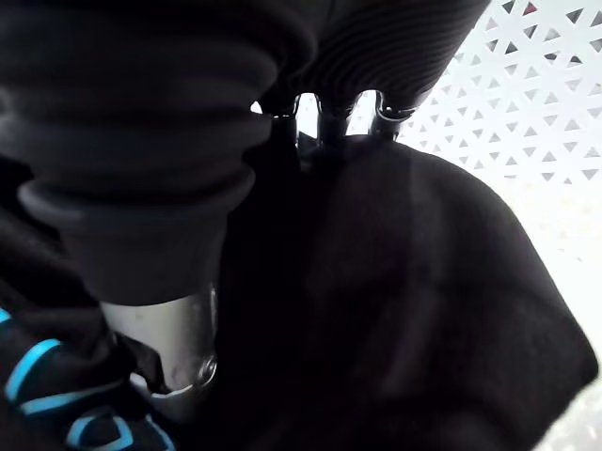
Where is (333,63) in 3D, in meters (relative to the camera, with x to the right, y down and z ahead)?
(0.011, -0.047, 0.078)

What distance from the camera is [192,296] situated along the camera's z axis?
0.227 ft

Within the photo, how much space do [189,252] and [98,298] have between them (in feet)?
0.086

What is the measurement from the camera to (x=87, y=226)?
0.052 metres

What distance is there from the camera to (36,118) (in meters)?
0.046

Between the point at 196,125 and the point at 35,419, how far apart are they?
7.9 centimetres

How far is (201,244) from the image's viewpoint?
62 millimetres

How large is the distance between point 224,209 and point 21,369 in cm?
6.4

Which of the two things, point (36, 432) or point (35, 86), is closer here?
point (35, 86)

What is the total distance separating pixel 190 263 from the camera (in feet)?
0.208

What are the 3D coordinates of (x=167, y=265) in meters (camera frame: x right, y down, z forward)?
(-0.027, 0.006, 0.060)

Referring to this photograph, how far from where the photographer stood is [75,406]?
0.231 ft

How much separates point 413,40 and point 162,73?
0.199 ft

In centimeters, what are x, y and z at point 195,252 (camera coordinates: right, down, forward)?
(-2.2, 0.4, 6.2)

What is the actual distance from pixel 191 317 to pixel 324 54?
0.074 metres

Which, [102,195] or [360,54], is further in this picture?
[360,54]

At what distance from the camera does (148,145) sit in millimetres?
46

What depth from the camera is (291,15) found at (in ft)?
0.151

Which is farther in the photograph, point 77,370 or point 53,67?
point 77,370

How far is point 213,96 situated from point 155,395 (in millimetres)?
77

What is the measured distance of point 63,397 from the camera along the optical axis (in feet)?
0.228
